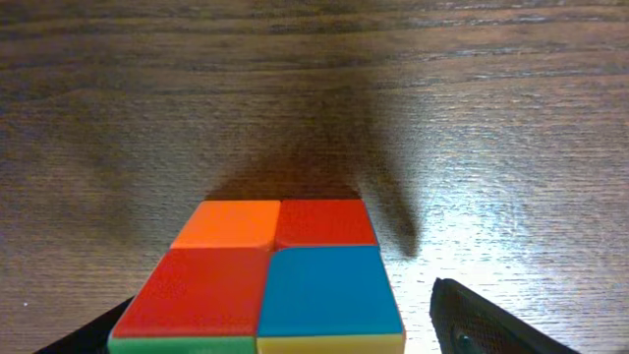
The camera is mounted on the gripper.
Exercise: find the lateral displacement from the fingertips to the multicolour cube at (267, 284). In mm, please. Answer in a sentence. I need to move sideways to line up with the multicolour cube at (267, 284), and the move is 8 millimetres to the left.
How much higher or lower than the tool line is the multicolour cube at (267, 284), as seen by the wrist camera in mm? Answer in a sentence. In the wrist view, the vertical jog that puts the tool tip in line with the multicolour cube at (267, 284) is 25 millimetres up.
